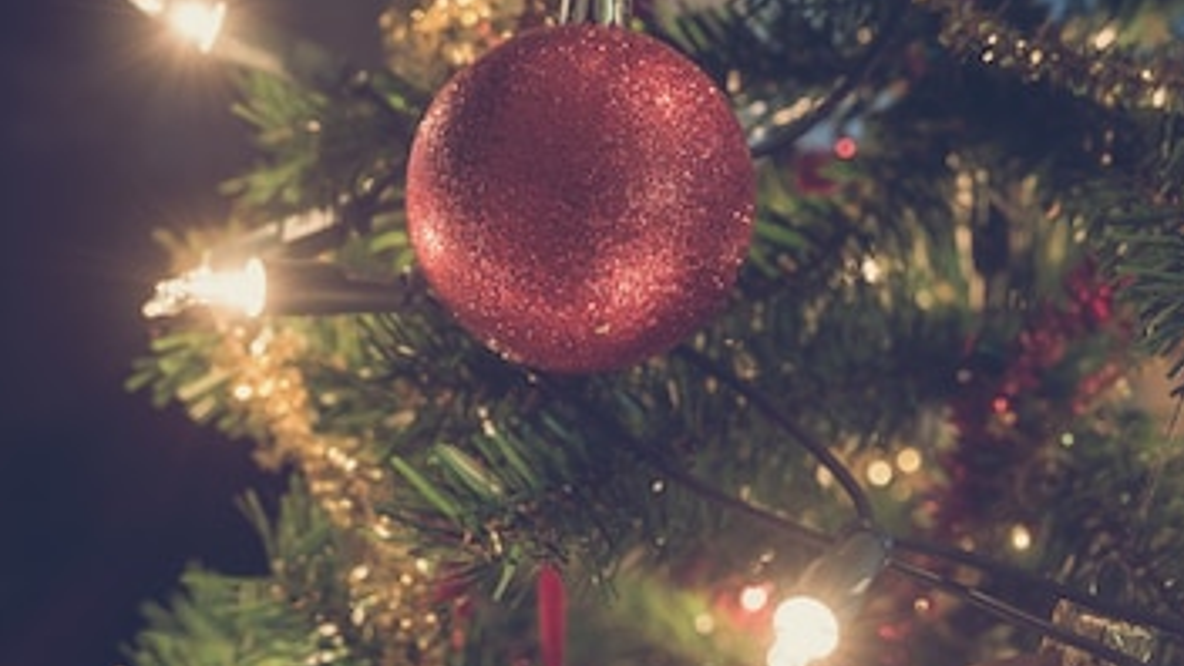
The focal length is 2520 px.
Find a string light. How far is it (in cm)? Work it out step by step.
Pixel: (274, 290)
Opposite edges: (149, 297), (408, 287)
Apparent size = sqrt((408 - 149)^2 + (297 - 287)^2) = 259 px
True size ≈ 4.8 cm
Depth = focal length * true size / apparent size = 2520 * 4.8 / 259 = 46.7 cm
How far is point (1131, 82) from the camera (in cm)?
46.7
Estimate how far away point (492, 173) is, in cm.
42.0
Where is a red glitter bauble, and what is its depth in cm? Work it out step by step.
Pixel: (580, 200)
Opposite edges: (425, 277), (734, 119)
Apparent size = sqrt((734 - 425)^2 + (277 - 119)^2) = 347 px
True size ≈ 5.8 cm
Depth = focal length * true size / apparent size = 2520 * 5.8 / 347 = 42.1 cm
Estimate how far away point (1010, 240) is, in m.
0.57
